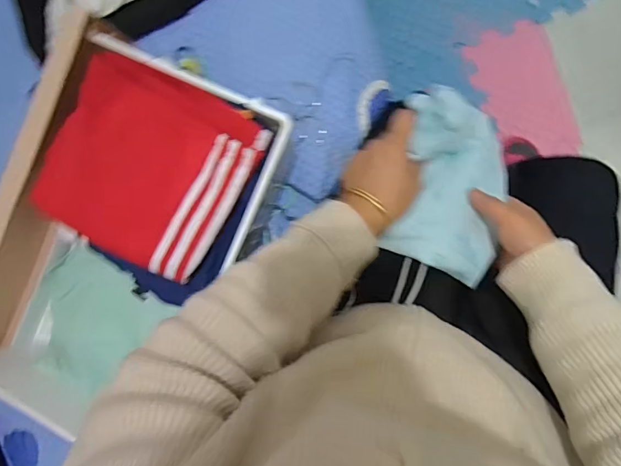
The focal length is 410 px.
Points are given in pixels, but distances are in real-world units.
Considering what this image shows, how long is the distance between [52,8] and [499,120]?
0.884m

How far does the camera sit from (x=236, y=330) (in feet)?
1.060

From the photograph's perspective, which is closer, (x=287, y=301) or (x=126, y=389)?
(x=126, y=389)

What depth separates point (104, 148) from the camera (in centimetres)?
45.8

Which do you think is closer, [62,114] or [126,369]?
[126,369]

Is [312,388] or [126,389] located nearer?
[126,389]

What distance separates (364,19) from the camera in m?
0.579

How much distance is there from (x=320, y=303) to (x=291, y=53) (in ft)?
1.182

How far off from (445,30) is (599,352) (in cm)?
80.8

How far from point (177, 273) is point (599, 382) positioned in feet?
1.272

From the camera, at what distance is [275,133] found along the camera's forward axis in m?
0.433

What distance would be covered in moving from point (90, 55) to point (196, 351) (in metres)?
0.351

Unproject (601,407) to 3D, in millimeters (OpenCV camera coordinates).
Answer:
(226, 136, 336)

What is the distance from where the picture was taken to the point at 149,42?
563 millimetres

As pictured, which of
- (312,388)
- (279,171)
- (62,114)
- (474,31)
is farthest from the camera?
(474,31)

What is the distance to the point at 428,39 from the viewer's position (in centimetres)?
94.7

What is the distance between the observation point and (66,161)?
0.449 m

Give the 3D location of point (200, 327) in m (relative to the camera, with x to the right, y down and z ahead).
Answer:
(-0.085, 0.073, 0.314)

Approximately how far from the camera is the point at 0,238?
453 mm

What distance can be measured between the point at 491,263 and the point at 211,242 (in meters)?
0.309

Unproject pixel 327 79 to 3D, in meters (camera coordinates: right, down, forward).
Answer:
(0.022, -0.202, 0.550)

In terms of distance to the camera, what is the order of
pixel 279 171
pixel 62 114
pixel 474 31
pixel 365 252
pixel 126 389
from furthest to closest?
pixel 474 31 → pixel 279 171 → pixel 62 114 → pixel 365 252 → pixel 126 389

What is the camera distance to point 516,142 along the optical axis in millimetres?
944
